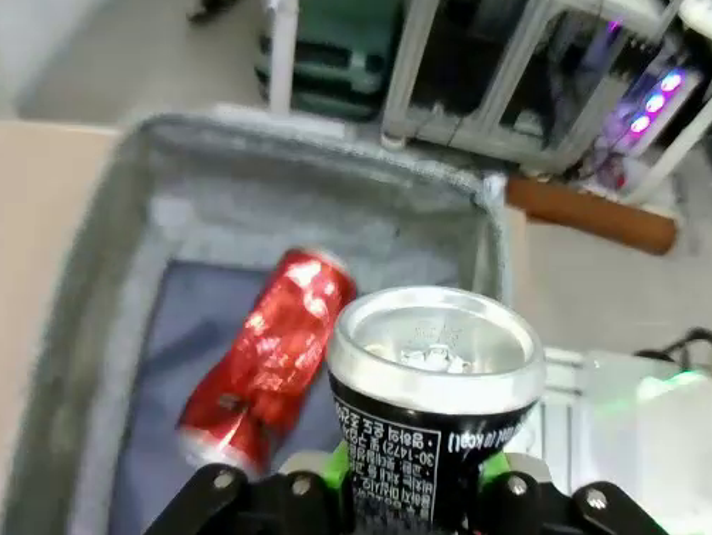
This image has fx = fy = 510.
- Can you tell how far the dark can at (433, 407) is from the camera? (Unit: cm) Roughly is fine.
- Roughly 9 centimetres
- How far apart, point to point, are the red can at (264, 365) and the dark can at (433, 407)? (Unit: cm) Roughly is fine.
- Roughly 18 centimetres
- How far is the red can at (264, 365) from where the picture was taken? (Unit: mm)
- Roughly 259 millimetres
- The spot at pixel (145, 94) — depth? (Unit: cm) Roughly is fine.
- Roughly 151 centimetres
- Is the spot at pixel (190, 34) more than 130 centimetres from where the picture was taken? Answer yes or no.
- Yes
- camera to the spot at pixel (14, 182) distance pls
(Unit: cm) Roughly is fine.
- Roughly 35 centimetres
